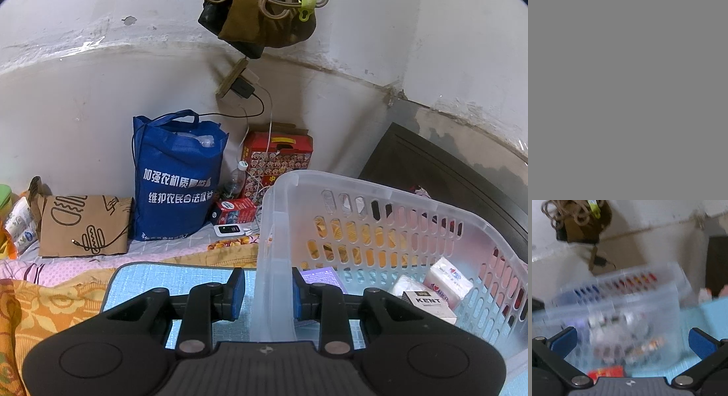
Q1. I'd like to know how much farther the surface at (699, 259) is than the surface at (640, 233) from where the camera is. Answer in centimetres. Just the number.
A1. 16.1

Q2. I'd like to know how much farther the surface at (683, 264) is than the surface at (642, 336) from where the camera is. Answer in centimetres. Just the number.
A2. 92.4

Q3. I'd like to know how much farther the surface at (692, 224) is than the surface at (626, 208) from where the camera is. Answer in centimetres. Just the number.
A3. 14.7

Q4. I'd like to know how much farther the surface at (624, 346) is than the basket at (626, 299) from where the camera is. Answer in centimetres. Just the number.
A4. 4.1

